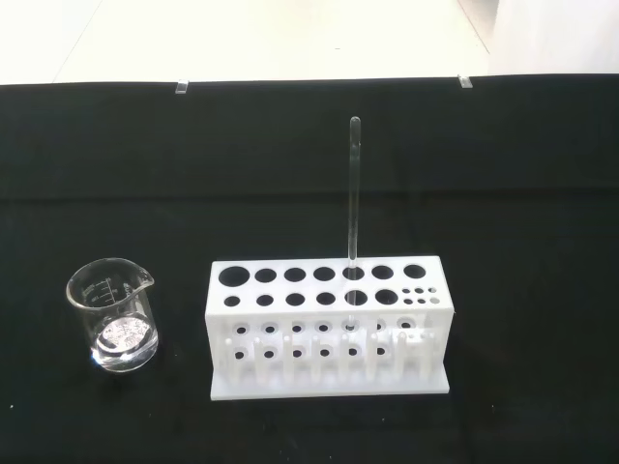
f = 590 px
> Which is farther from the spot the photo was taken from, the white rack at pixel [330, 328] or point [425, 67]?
Point [425, 67] is deeper.
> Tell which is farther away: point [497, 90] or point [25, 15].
That would be point [25, 15].
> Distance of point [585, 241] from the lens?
It's 29.1 in away.
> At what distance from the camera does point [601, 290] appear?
26.7 in.
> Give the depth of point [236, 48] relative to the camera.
Around 100.4 in.
